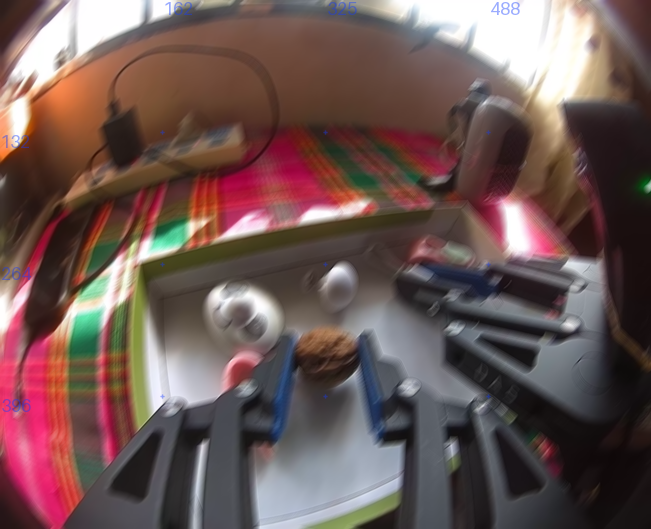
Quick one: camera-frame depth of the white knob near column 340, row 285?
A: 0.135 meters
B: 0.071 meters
A
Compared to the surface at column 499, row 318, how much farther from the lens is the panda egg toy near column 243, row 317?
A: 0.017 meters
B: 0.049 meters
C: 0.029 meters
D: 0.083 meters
C
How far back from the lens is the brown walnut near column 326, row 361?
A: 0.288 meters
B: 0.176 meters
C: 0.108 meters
C
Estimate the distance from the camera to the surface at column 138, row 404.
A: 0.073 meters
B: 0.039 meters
A
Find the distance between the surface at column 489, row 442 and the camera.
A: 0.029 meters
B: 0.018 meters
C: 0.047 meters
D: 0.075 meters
C
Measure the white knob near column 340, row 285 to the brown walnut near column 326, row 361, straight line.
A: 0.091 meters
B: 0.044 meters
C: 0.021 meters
B
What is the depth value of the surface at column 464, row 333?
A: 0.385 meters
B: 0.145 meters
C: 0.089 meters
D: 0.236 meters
C
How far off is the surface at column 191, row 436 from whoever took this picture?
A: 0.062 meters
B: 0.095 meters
A
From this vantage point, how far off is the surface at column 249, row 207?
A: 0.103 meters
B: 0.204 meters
B
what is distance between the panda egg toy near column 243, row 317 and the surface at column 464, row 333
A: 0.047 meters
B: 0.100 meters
B
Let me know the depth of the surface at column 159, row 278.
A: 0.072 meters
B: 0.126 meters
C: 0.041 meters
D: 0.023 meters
B
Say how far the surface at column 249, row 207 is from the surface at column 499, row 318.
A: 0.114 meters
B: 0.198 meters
B
